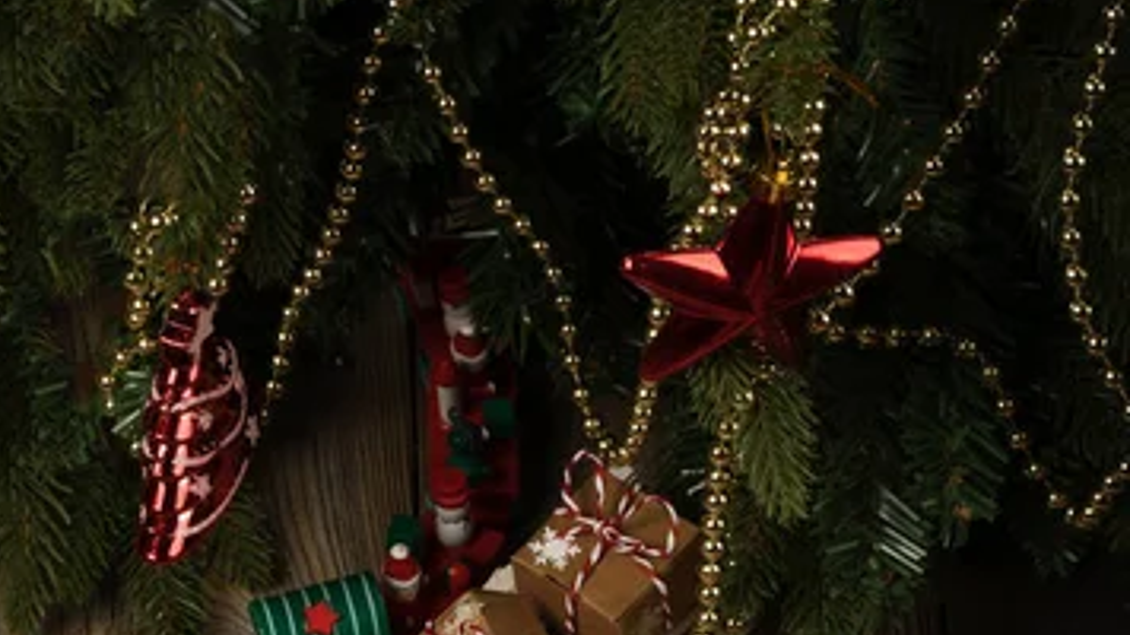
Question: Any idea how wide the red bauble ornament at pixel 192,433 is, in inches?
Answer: 1.5in, roughly.

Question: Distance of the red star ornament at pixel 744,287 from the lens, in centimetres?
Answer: It's roughly 116.8cm from the lens.

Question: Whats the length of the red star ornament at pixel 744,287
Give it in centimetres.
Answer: About 7.7cm, I think.

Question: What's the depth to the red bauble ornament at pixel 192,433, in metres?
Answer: Around 1.333m.

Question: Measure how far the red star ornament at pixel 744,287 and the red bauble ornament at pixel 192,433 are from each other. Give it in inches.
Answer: That's roughly 9.6in.

